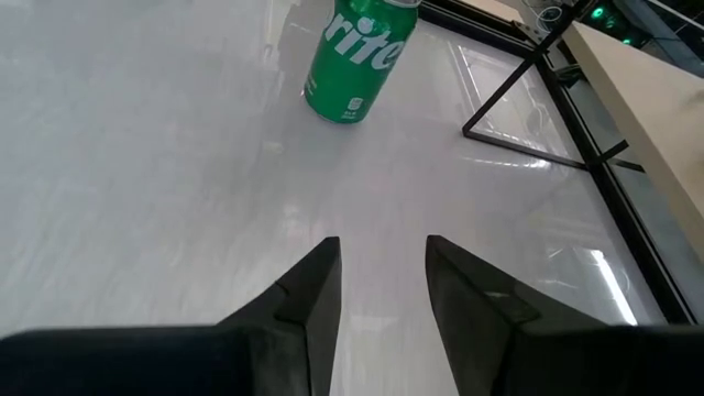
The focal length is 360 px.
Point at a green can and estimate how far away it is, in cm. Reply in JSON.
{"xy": [367, 31], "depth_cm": 26.0}
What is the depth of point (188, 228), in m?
0.235
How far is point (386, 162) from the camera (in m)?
0.337
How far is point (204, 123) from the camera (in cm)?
28.5
